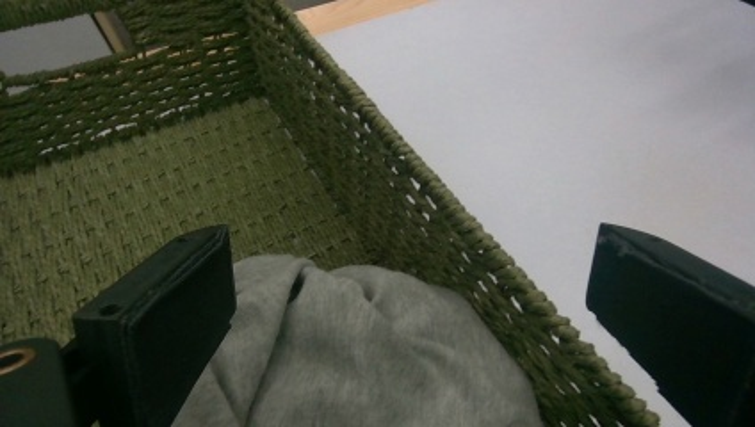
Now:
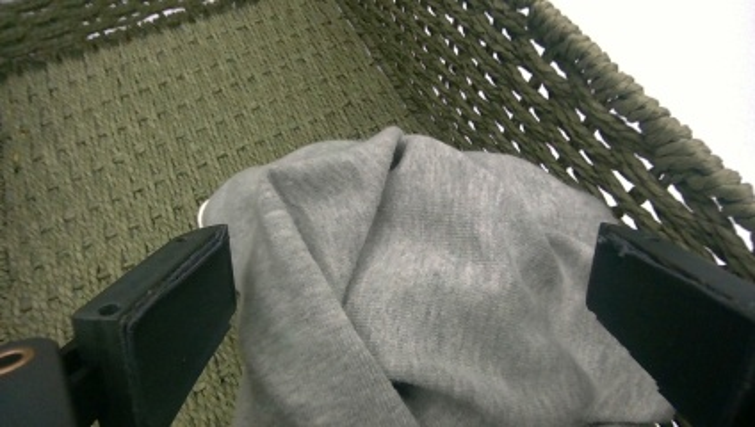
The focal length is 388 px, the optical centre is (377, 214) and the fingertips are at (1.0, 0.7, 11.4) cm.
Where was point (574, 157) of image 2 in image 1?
[451, 268]
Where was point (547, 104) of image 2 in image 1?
[428, 225]
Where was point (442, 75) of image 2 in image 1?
[359, 188]
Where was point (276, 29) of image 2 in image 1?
[221, 139]
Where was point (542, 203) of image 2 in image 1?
[420, 314]
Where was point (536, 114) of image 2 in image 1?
[425, 231]
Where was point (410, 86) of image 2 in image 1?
[337, 191]
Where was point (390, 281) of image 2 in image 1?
[285, 400]
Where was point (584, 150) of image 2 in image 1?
[456, 264]
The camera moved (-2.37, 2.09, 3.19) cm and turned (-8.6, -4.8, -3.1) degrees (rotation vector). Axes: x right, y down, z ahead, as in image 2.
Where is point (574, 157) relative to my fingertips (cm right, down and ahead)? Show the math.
Same point in image 1: (451, 268)
Lens distortion: small
Without the rotation = (451, 268) rotated by (8.6, 4.8, 3.1) degrees = (483, 215)
Parallax in x = 483 - 574 = -91 px
Pixels from centre = 483 - 377 = 106 px
Depth = (focal length × move right - pixels from centre × move ahead) / parallax = (388 × (-2.37) - 106 × 3.19) / (-91) = (-919.56 - 338.14) / (-91) = -1257.7 / (-91) = 13.8 cm
Right of the camera = (x - centre x) × depth / focal length = (574 - 377) × 13.8 / 388 = 7.0 cm
Down from the camera = (y - centre y) × depth / focal length = (157 - 214) × 13.8 / 388 = -2.0 cm
From the fingertips = (right, down, depth) - fingertips = (7.0, -2.0, 13.8) - (1.0, 0.7, 11.4) = (6.0, -2.7, 2.4) cm
Is that point where the fingertips would close? no
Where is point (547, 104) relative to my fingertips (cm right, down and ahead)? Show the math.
Same point in image 1: (428, 225)
Lens distortion: small
Without the rotation = (428, 225) rotated by (8.6, 4.8, 3.1) degrees = (463, 170)
Parallax in x = 463 - 547 = -84 px
Pixels from centre = 463 - 377 = 86 px
Depth = (focal length × move right - pixels from centre × move ahead) / parallax = (388 × (-2.37) - 86 × 3.19) / (-84) = (-919.56 - 274.34) / (-84) = -1193.9 / (-84) = 14.2 cm
Right of the camera = (x - centre x) × depth / focal length = (547 - 377) × 14.2 / 388 = 6.2 cm
Down from the camera = (y - centre y) × depth / focal length = (104 - 214) × 14.2 / 388 = -4.0 cm
From the fingertips = (right, down, depth) - fingertips = (6.2, -4.0, 14.2) - (1.0, 0.7, 11.4) = (5.2, -4.7, 2.8) cm
Is that point where the fingertips would close? no
